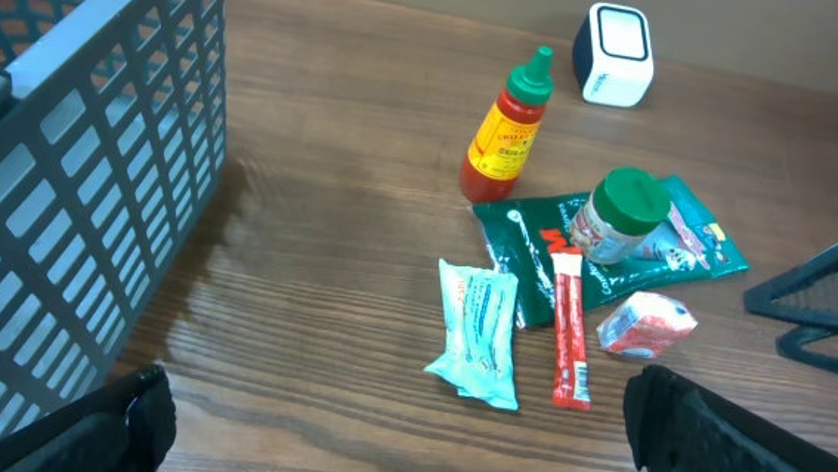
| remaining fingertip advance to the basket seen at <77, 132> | 14.2 cm |
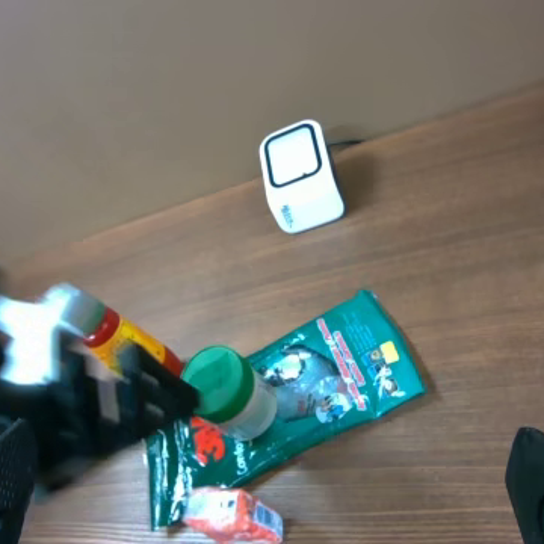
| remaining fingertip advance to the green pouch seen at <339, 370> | 31.6 cm |
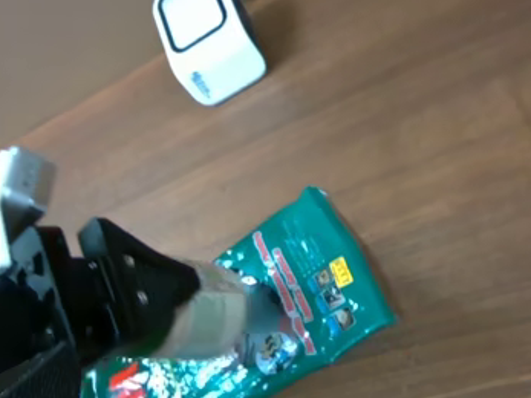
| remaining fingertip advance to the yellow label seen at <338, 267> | 23.2 cm |
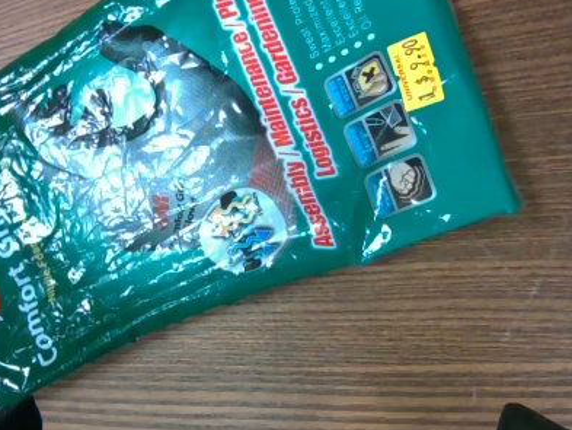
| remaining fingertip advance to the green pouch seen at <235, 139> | 9.3 cm |
